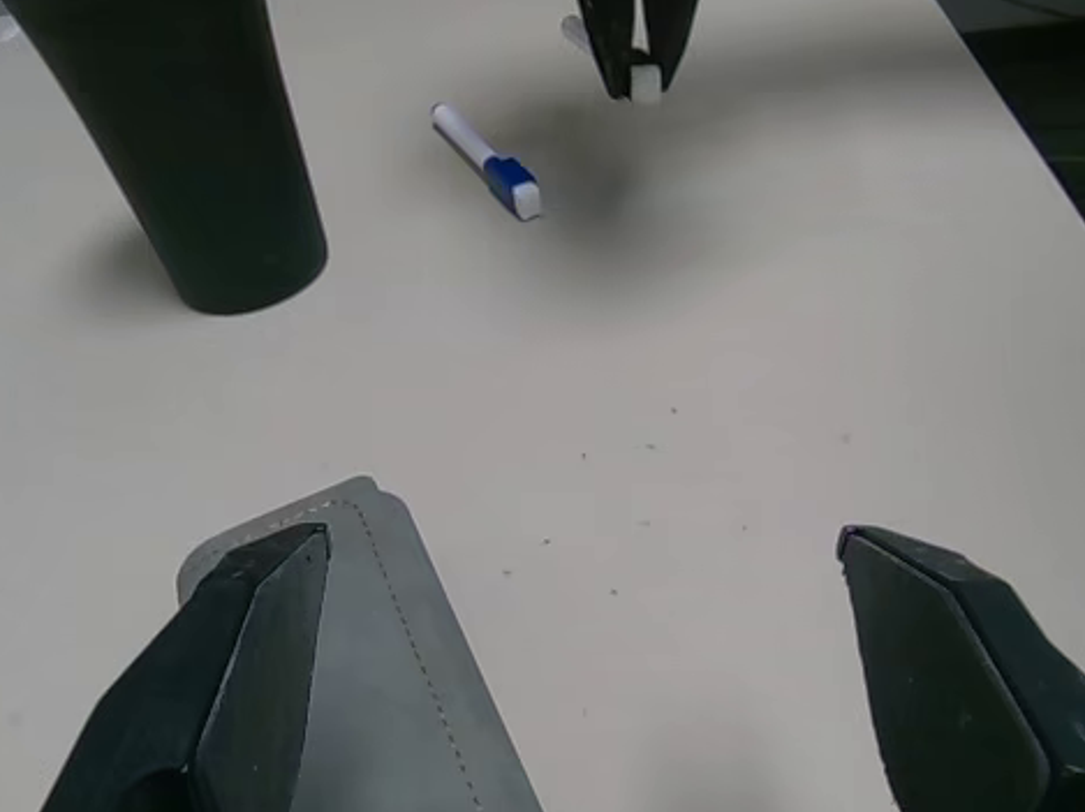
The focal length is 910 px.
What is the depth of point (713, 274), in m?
0.31
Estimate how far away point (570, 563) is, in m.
0.23
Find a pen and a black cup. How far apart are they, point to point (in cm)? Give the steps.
Pen: pixel (480, 158), depth ≈ 38.7 cm
Black cup: pixel (176, 133), depth ≈ 28.3 cm
Gap across the image ≈ 9.5 cm
Depth gap = 38.7 - 28.3 = 10.4 cm
Total distance = sqrt(gap across the image^2 + depth gap^2) = sqrt(9.5^2 + 10.4^2) = 14.1 cm
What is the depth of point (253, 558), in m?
0.11
